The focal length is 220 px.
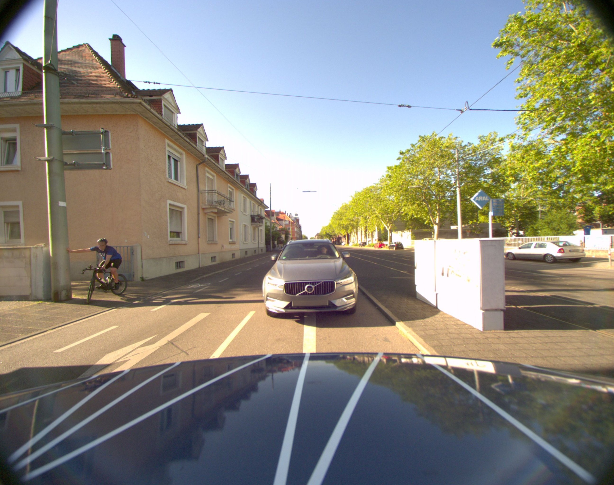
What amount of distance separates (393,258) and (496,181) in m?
17.8

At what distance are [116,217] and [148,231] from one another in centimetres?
124

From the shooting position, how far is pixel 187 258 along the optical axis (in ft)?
41.5

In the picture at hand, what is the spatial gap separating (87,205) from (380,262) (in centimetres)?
1571

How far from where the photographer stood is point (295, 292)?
12.9ft

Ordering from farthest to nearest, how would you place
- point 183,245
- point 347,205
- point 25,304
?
point 347,205
point 183,245
point 25,304

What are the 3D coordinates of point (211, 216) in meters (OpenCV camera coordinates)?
(-7.18, -2.10, 16.04)

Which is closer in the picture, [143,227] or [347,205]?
[143,227]

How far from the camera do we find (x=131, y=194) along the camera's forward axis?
362 inches

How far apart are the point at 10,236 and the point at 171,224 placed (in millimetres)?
6320

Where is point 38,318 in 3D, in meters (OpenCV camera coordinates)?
(-6.33, 1.73, 5.05)

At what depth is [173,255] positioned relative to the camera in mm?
11519

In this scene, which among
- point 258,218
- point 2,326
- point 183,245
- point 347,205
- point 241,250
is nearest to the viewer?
point 2,326

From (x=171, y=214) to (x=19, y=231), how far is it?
560 cm

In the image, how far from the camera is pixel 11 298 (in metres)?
5.80

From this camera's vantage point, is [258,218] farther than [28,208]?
Yes

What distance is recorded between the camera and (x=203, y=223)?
14782mm

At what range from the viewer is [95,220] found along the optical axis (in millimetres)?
9232

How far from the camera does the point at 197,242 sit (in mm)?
13914

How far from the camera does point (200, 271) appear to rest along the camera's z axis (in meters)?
13.0

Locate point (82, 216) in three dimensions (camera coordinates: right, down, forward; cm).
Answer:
(-967, -124, 923)

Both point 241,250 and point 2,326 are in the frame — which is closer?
point 2,326

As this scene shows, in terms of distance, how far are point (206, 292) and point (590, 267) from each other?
1974cm
